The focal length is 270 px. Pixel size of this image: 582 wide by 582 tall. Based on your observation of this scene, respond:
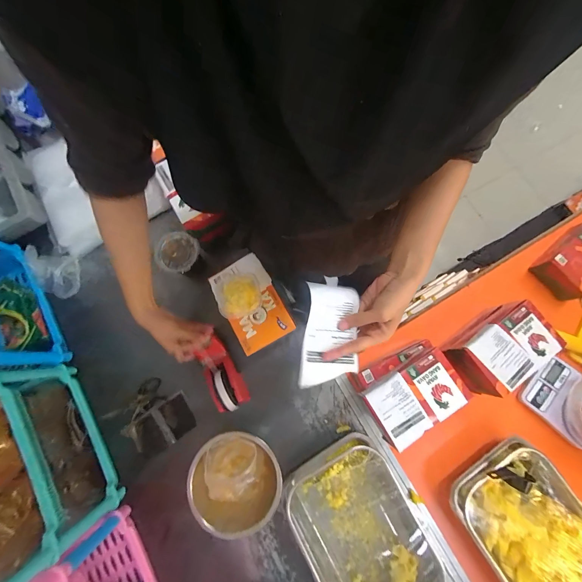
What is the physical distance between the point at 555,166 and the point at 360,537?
217.0 centimetres

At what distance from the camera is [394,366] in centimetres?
57.3

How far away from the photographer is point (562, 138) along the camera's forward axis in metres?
1.606

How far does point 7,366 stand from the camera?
0.465 m

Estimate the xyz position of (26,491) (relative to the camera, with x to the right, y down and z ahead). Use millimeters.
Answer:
(-404, 306, 410)

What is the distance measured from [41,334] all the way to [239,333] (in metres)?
0.438

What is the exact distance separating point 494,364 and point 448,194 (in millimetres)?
346

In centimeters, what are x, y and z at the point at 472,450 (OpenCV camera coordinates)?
(39.6, 34.9, 58.6)

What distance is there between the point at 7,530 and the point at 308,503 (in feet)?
1.571

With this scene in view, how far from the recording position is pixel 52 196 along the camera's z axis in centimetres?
63.9

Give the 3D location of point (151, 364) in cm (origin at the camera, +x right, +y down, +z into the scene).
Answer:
(-43.7, 23.0, 84.2)

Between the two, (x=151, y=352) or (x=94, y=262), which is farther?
(x=151, y=352)

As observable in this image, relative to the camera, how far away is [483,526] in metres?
0.516

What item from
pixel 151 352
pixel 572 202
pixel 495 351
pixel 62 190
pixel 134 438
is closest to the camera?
pixel 495 351

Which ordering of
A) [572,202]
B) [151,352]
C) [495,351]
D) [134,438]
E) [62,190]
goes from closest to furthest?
[495,351]
[134,438]
[62,190]
[151,352]
[572,202]

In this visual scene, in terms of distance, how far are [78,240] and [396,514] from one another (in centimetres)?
95.2

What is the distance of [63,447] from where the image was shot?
51.1cm

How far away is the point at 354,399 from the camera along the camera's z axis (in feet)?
1.962

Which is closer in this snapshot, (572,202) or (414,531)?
(414,531)

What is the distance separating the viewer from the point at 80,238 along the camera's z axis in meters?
0.672

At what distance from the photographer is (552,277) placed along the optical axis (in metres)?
0.633

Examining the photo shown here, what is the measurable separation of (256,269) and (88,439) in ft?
1.540

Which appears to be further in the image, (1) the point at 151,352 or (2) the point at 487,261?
(2) the point at 487,261
